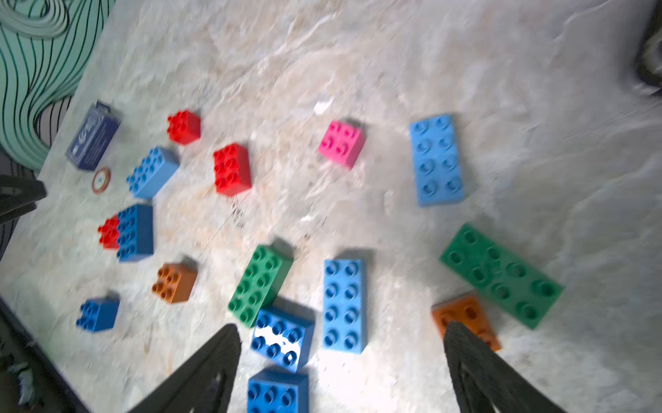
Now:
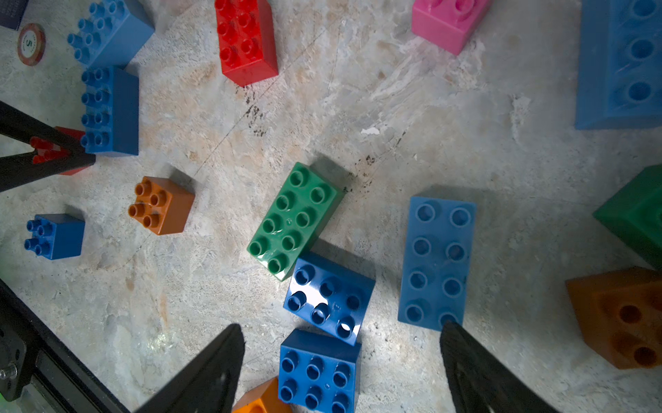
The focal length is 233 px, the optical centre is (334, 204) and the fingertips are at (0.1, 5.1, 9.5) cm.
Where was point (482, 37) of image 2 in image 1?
[364, 158]
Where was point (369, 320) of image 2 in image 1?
[313, 355]
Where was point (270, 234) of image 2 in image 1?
[241, 294]
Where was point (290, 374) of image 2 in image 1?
[254, 403]
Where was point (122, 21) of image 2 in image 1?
[160, 166]
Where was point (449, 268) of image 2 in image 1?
[348, 304]
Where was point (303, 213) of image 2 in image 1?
[261, 277]
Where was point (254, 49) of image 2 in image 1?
[235, 177]
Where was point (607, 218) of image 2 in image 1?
[442, 261]
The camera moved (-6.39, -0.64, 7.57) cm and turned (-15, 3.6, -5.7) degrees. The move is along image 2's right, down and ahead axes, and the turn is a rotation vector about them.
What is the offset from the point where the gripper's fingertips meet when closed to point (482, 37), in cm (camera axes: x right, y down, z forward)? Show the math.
Same point in image 1: (364, 158)
Lens distortion: small
Without the rotation = (364, 158) rotated by (15, -3.6, 5.7) degrees = (359, 93)
Disparity in x = 359 - 482 = -123 px
Pixels from centre = 359 - 334 = 25 px
Depth = (focal length × move right - pixels from centre × move ahead) / disparity = (233 × (-6.39) - 25 × 7.57) / (-123) = (-1488.87 - 189.25) / (-123) = -1678.12 / (-123) = 13.6 cm
Right of the camera ≈ 8.6 cm
Down from the camera ≈ -9.1 cm
Offset = (right, down, depth) - fingertips = (8.6, -9.1, 13.6) - (0.1, 5.1, 9.5) = (8.5, -14.2, 4.1) cm
Between the fingers? no
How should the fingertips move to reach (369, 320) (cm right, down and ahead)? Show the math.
Same point in image 1: (313, 355)
Lens distortion: small
Without the rotation = (313, 355) rotated by (15, -3.6, 5.7) degrees = (291, 277)
Disparity in x = 291 - 369 = -78 px
Pixels from centre = 291 - 334 = -43 px
Depth = (focal length × move right - pixels from centre × move ahead) / disparity = (233 × (-6.39) - (-43) × 7.57) / (-78) = (-1488.87 - (-325.51)) / (-78) = -1163.36 / (-78) = 14.9 cm
Right of the camera ≈ 2.2 cm
Down from the camera ≈ 7.0 cm
Offset = (right, down, depth) - fingertips = (2.2, 7.0, 14.9) - (0.1, 5.1, 9.5) = (2.1, 1.9, 5.4) cm
Between the fingers? no
